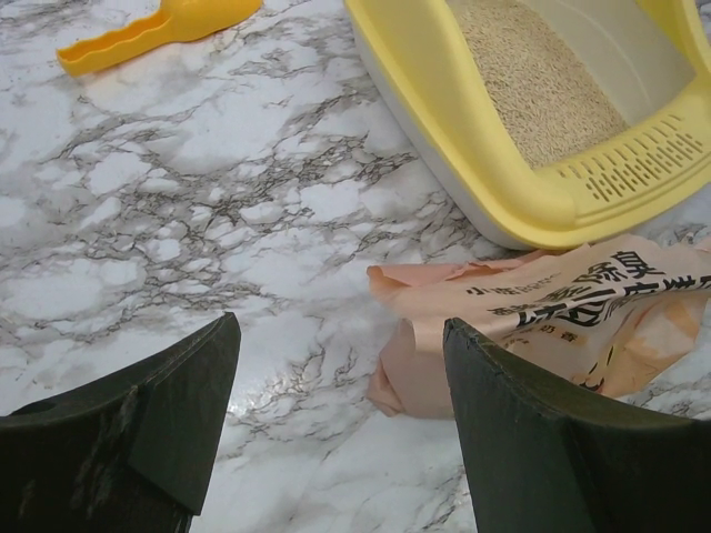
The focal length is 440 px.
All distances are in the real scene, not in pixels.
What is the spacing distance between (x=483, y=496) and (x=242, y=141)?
0.408 metres

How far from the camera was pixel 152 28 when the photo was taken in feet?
1.485

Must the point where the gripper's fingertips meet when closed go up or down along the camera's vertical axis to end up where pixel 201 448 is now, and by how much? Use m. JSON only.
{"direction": "down", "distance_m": 0.028}

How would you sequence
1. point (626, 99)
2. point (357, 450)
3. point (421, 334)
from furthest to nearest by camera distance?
point (626, 99), point (357, 450), point (421, 334)

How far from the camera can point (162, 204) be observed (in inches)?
16.01

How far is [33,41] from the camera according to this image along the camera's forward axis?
45.7 cm

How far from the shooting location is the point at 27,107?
430 mm

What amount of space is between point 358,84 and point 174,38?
20.4 cm

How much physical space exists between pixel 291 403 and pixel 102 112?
346 millimetres

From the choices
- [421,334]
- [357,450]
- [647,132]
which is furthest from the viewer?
[647,132]

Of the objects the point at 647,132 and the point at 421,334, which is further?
the point at 647,132

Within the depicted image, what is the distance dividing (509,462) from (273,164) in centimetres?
39.0

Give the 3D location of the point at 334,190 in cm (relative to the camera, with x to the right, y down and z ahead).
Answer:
(-2.3, -8.0, 42.6)

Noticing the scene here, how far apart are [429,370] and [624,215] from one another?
0.203 m

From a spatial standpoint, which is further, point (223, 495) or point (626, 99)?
point (626, 99)

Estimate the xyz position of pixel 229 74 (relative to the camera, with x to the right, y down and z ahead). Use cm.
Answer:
(-13.8, -21.1, 46.3)

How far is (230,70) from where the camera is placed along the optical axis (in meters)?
0.465

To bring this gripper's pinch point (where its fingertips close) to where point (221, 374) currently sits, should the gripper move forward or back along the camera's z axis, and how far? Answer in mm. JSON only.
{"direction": "back", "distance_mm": 18}

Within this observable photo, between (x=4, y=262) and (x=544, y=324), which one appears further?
(x=4, y=262)

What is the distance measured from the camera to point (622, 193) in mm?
340

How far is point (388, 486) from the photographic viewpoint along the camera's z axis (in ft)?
1.121

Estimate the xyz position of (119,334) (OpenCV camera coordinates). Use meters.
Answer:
(-0.201, 0.053, 0.364)

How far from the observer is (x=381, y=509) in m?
0.336

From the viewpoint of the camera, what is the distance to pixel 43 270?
1.237ft

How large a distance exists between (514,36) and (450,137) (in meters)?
0.245

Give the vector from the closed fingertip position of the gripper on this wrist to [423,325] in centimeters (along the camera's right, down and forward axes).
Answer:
(3.7, 0.7, 5.8)

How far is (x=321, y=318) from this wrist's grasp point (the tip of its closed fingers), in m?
0.236
